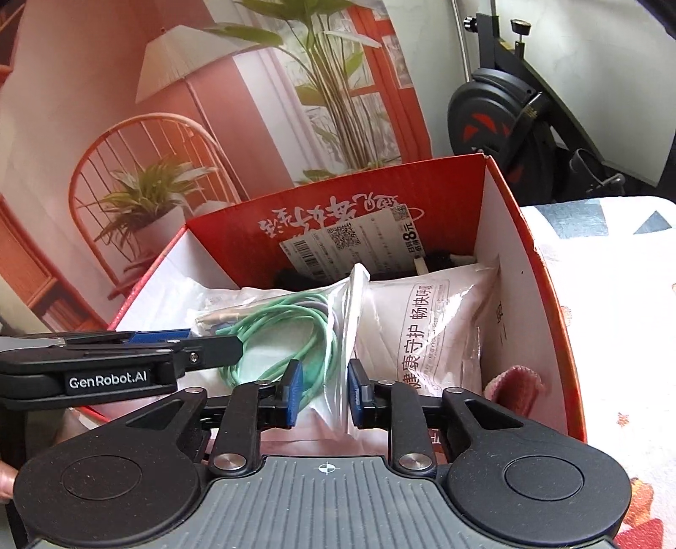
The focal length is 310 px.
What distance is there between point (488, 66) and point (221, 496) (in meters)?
1.010

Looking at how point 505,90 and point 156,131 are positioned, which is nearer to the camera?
point 156,131

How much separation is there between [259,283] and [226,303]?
8.7 centimetres

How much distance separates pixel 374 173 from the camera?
0.234 m

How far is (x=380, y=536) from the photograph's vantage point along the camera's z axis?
0.125ft

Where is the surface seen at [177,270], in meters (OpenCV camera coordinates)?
(-0.149, -0.025, 0.299)

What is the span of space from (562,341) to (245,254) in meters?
0.299

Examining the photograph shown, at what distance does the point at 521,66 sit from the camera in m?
0.515

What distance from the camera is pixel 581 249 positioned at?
0.824ft

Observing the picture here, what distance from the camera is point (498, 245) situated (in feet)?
0.584

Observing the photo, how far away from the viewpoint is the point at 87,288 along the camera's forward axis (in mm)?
685

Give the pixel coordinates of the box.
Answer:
(528, 262)

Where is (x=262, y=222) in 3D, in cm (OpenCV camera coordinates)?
(-5.7, -7.0, 29.4)

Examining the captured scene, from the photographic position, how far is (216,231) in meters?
0.317

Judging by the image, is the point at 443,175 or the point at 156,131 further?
the point at 156,131

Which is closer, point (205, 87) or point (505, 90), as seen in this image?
point (205, 87)

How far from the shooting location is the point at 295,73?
1.856ft

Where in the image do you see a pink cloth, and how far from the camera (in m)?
(516, 380), 0.112 m

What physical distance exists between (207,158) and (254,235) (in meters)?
0.448
